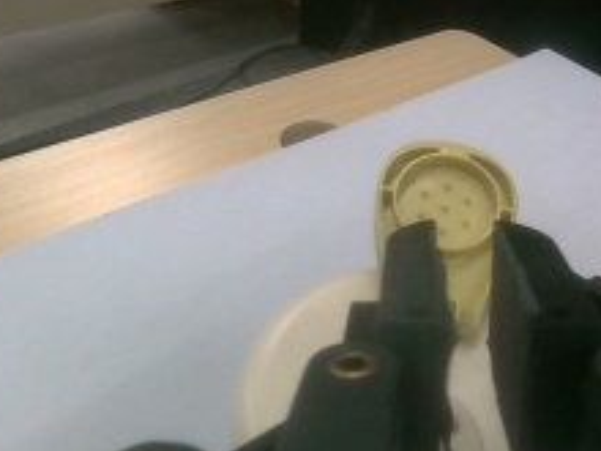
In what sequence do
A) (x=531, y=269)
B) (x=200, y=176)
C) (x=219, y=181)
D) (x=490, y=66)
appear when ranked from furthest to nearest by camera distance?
(x=490, y=66) → (x=200, y=176) → (x=219, y=181) → (x=531, y=269)

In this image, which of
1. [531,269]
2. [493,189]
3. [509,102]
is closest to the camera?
[531,269]

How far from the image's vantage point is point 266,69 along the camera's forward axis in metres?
1.70

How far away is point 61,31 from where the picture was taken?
1778 millimetres

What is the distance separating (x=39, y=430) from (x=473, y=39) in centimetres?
48.5

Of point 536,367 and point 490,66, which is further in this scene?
point 490,66

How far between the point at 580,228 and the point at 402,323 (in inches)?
11.70

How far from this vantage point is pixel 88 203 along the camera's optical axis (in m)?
0.37

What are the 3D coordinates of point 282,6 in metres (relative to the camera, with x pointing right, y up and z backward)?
(-0.051, 0.715, -1.991)

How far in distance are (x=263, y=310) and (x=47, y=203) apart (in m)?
0.16

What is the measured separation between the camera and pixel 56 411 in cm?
24.7

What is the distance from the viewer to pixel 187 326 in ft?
0.91

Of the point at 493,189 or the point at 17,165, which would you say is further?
the point at 17,165

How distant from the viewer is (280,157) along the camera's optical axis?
37.1cm

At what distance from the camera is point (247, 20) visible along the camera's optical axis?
190.0 cm

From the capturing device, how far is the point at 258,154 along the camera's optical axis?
0.41 meters

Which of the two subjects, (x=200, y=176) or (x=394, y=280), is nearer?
(x=394, y=280)

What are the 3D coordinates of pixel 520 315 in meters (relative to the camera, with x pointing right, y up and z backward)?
(0.030, -0.012, -0.078)

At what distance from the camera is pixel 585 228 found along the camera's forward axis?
1.090ft

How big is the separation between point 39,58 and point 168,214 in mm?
1517

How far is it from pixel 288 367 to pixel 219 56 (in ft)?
5.60

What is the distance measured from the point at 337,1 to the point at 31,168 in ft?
3.83

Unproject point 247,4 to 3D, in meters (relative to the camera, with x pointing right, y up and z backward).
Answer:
(-0.164, 0.714, -1.983)
